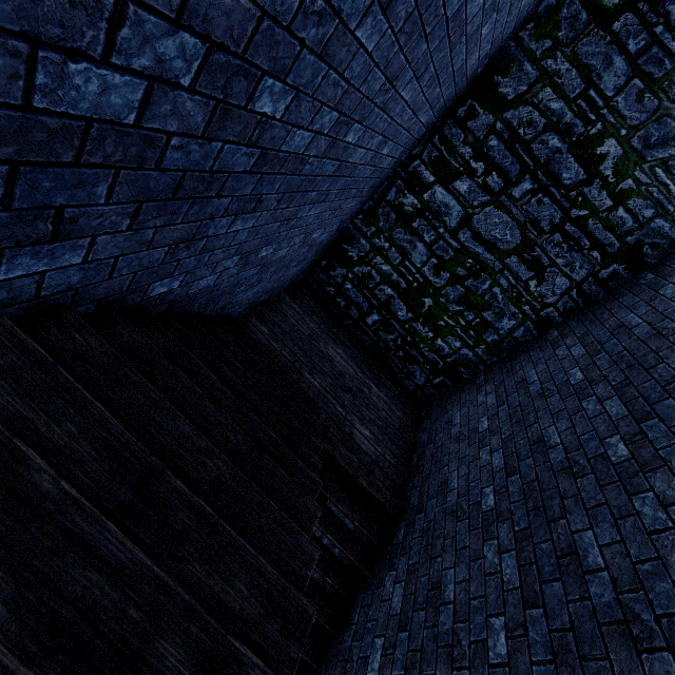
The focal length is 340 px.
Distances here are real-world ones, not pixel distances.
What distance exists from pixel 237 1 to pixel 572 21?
228 inches

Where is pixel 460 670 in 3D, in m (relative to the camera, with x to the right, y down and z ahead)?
(1.06, 2.88, 2.92)

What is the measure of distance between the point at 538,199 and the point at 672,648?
550 cm

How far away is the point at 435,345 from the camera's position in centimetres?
705

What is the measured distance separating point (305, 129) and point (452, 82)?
319 cm

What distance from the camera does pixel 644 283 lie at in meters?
5.12

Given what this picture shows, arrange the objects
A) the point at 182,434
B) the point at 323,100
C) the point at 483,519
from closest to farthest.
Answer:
the point at 182,434
the point at 323,100
the point at 483,519

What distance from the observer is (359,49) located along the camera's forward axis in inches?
80.1

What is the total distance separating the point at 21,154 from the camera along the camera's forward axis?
1.05 metres

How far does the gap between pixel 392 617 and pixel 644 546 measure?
2.68 m

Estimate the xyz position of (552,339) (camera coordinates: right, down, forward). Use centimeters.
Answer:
(373, 3, 586)

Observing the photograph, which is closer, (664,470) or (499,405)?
(664,470)

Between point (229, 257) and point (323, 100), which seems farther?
point (229, 257)

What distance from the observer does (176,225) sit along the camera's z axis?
6.63ft

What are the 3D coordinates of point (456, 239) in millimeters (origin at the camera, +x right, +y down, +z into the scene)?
(2152, -1769, 6121)

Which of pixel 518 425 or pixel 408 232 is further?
pixel 408 232

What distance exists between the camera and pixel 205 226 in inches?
90.4

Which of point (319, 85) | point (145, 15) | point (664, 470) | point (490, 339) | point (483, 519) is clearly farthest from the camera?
point (490, 339)

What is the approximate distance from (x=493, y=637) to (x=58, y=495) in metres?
3.59

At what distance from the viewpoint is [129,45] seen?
1041 mm

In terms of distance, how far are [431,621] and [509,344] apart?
478 cm

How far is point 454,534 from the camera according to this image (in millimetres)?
4145

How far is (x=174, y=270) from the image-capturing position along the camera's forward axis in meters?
2.46
